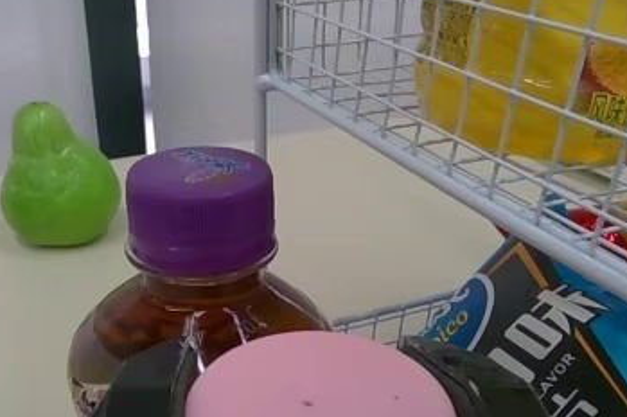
(1) Measured side to side, is the green pear at (60,178) larger than 0.08 meters? (Y/N)
Solution: N.
(2) What depth does the camera see the green pear at (60,178) at (meters)? Roughly is fine.
Solution: 0.42
(3) how far away is the purple-capped bottle at (202,212) from the green pear at (60,178)
Report lengths in meters. Roughly is fine.
Solution: 0.31
(4) Compute the depth of the purple-capped bottle at (202,212) in camera coordinates. Report lengths in meters. Roughly is fine.
Solution: 0.13
